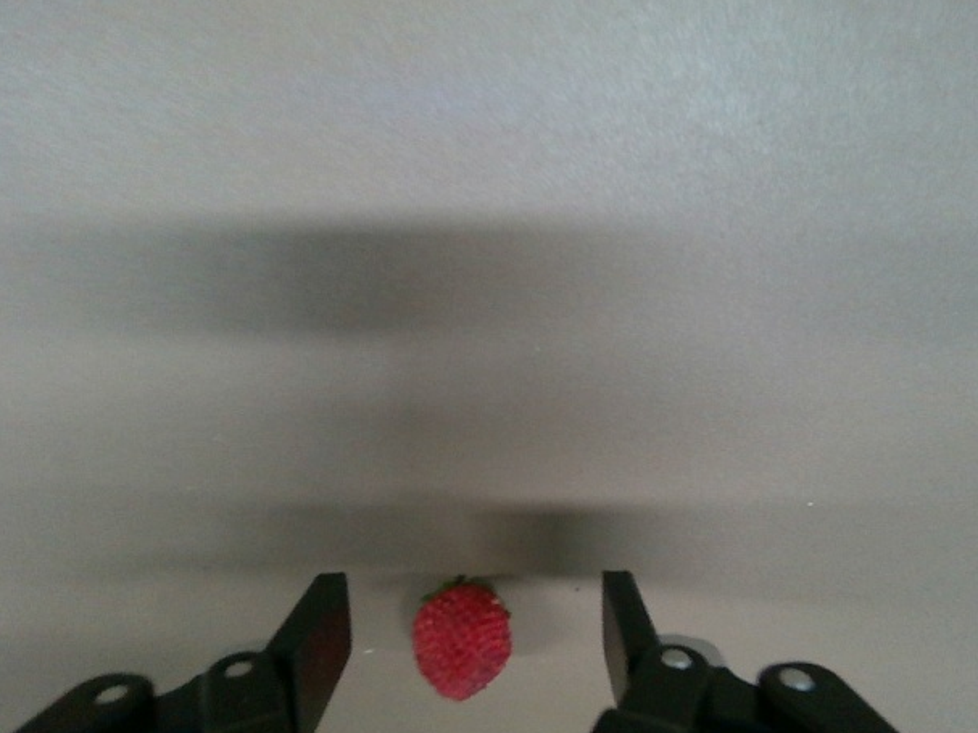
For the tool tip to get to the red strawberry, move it 0.006 m left, 0.016 m down and 0.024 m forward.
